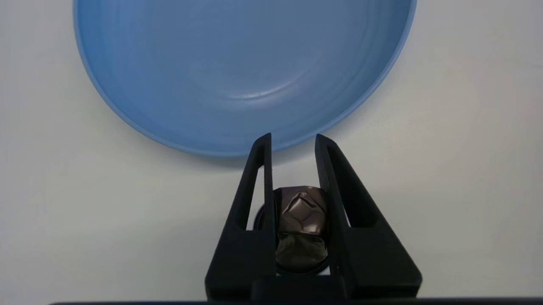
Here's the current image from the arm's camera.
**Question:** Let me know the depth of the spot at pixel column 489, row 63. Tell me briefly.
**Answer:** 16.5 cm, roughly.

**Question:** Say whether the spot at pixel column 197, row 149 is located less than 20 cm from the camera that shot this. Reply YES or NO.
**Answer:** YES

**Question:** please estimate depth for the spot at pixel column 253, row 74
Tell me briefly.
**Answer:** About 17.7 cm.

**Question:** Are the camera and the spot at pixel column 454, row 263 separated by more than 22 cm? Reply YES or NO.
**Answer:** NO

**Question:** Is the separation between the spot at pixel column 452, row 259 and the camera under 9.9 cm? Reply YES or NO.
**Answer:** NO

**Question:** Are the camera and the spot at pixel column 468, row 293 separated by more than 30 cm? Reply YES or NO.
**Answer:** NO

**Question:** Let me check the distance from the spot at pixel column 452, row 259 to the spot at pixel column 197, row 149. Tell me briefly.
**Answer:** About 15.6 cm apart.

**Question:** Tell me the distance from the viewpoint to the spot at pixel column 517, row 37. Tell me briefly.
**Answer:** Around 16.6 cm.

